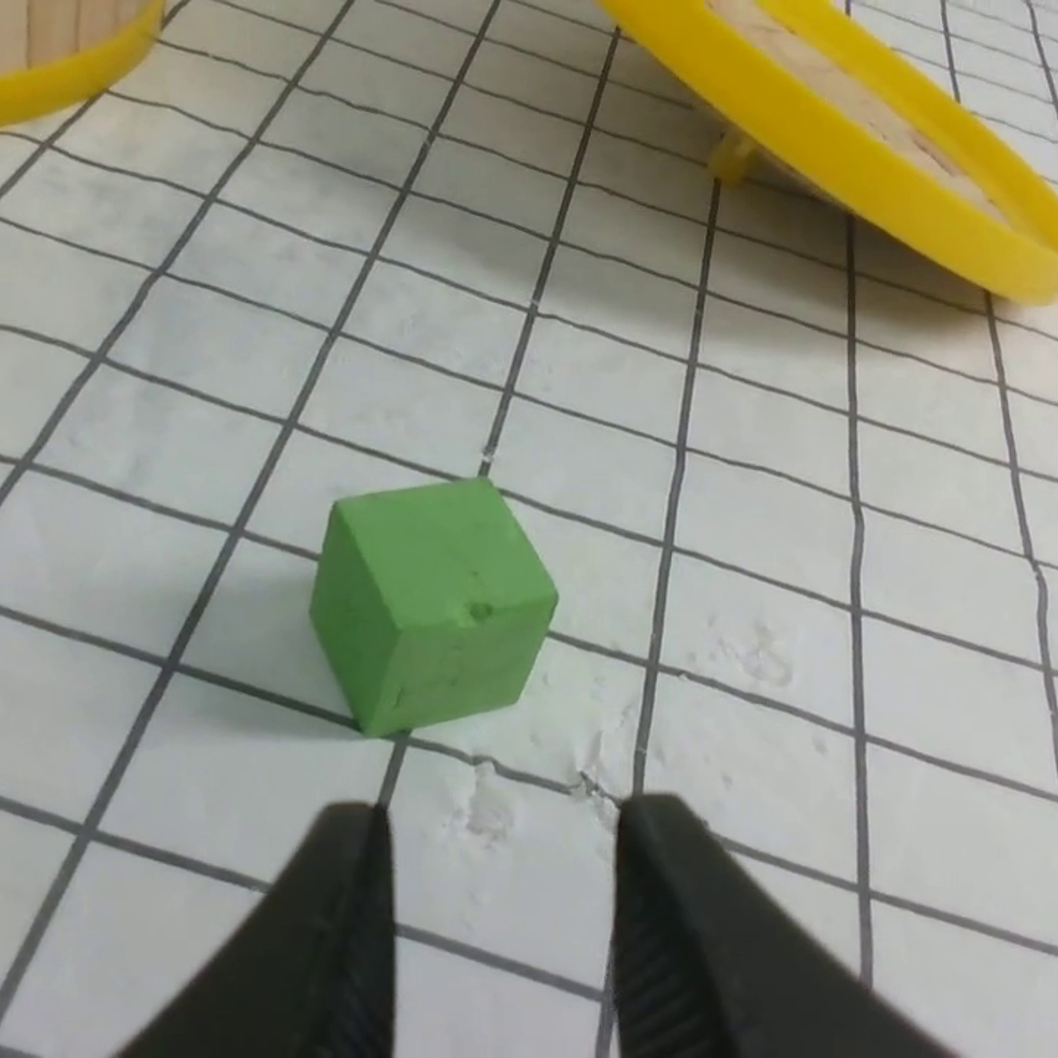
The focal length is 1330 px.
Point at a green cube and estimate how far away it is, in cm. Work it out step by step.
Location: (431, 597)
Edge pixels: (406, 490), (460, 716)
Size in pixels = √((460 − 406)² + (716 − 490)²) = 232 px
True size ≈ 4.6 cm
Distance = focal length × true size / size in pixels = 1330 × 4.6 / 232 = 26.4 cm
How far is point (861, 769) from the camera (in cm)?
28.3
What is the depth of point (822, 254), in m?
0.438
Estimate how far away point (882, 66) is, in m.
0.508
